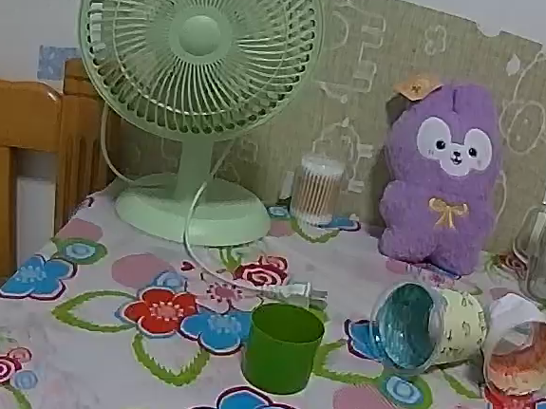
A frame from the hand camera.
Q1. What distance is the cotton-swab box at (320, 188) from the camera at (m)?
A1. Approximately 0.690 m

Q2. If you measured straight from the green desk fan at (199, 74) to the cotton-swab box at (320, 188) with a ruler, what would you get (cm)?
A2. Approximately 25.2 cm

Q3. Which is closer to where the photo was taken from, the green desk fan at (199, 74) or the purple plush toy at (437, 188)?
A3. The green desk fan

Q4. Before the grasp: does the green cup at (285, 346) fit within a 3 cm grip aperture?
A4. No

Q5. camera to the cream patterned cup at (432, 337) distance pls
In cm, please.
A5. Approximately 43.4 cm

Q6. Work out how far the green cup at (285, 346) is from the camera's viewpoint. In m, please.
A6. Approximately 0.386 m

